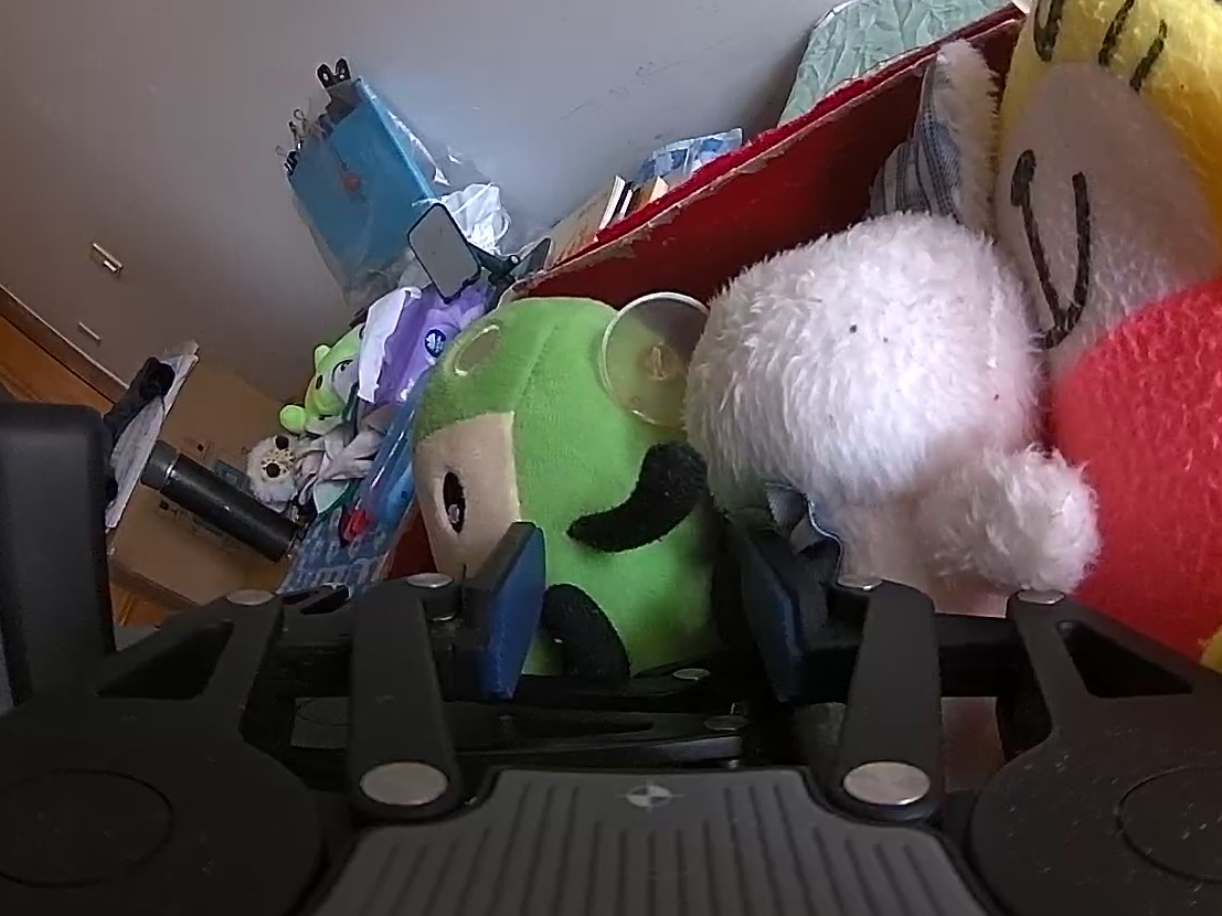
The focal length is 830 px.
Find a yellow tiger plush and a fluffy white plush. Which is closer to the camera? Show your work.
Yellow tiger plush: pixel (1202, 126), depth ≈ 9.7 cm
Fluffy white plush: pixel (871, 380), depth ≈ 13.1 cm
Depths: 9.7 < 13.1
Answer: yellow tiger plush
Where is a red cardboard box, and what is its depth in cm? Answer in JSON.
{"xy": [739, 159], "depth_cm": 24.4}
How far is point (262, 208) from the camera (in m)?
1.095
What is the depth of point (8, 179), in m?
1.314
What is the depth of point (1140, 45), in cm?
10.7
